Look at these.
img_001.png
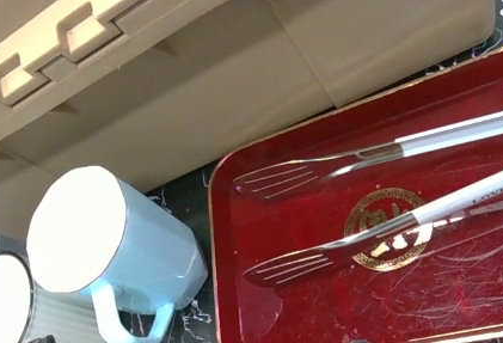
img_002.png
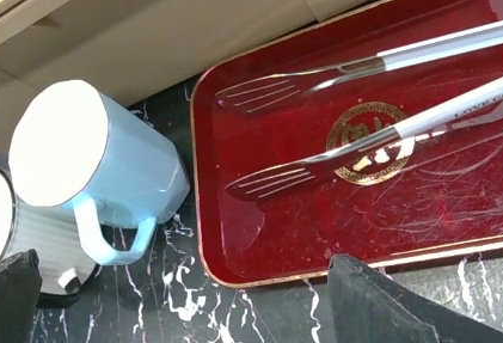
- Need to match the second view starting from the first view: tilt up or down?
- Down
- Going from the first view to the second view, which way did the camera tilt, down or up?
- Down
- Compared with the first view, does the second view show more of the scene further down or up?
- Down
